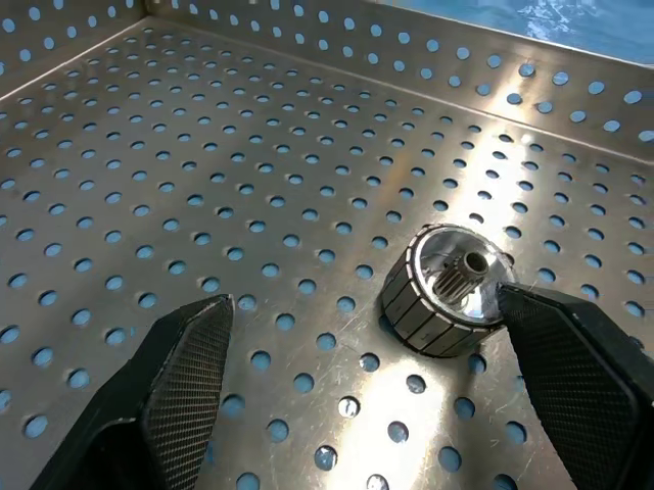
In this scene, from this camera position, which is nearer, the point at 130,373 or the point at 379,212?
the point at 130,373

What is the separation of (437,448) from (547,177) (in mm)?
137

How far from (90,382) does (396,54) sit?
204mm

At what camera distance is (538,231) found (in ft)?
0.546

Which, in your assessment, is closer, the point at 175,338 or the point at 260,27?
the point at 175,338

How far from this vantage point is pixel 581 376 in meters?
0.070

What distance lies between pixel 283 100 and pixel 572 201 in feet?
0.490

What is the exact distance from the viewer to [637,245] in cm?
16.5

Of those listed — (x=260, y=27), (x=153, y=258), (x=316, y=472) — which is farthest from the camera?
(x=260, y=27)

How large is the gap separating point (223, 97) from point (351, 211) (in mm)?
103

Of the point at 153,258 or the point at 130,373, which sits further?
the point at 153,258

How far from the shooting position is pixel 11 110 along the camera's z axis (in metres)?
0.198

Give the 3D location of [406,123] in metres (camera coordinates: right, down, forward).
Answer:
(0.040, -0.065, 0.208)

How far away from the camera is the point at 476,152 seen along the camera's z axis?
19.6 centimetres

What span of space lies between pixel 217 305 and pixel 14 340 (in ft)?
0.272

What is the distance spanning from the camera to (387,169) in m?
0.185

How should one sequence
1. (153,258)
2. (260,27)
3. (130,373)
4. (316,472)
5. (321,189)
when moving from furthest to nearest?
(260,27)
(321,189)
(153,258)
(316,472)
(130,373)

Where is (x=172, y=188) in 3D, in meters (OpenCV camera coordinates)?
(-0.067, -0.026, 0.174)

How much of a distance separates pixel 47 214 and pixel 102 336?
0.211 ft

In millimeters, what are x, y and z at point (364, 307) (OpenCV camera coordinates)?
(13, 21, 140)

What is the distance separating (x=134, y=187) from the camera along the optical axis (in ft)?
0.561

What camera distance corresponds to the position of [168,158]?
0.183 meters

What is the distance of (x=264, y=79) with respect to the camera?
0.740 ft
